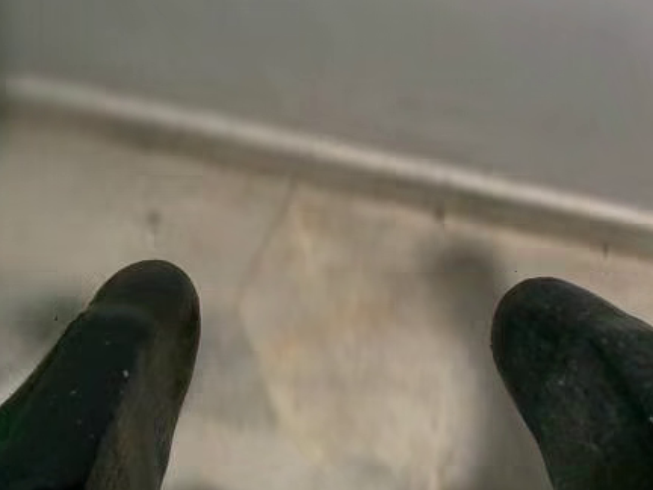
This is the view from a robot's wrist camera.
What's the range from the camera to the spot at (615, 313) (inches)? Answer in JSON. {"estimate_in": 3.3}
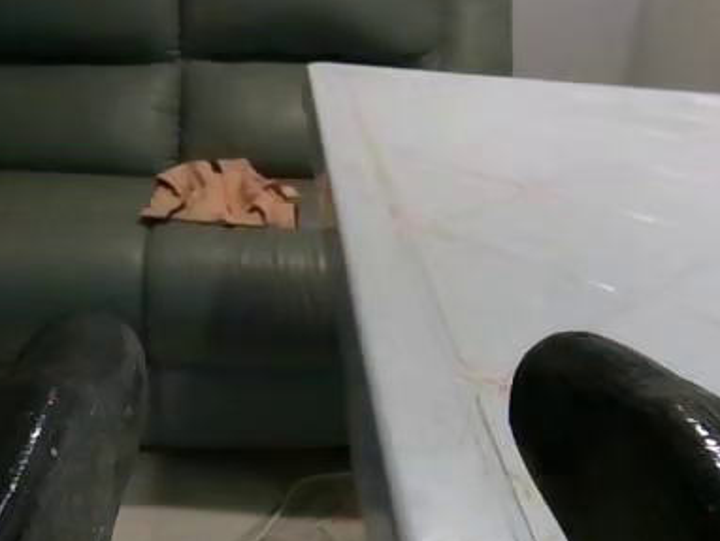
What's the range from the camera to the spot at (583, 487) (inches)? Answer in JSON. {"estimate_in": 3.5}
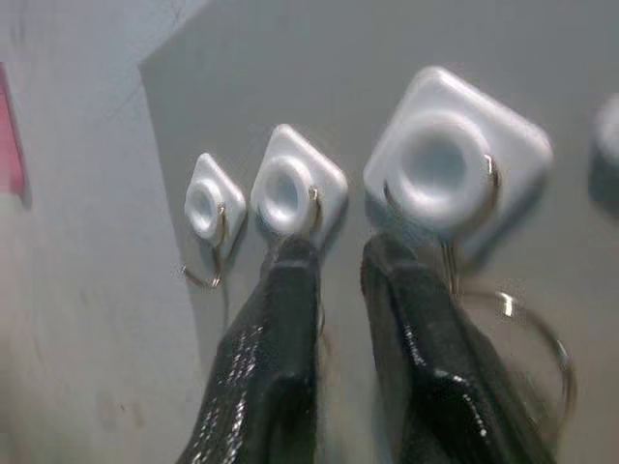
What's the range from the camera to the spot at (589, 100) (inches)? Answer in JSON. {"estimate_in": 3.3}
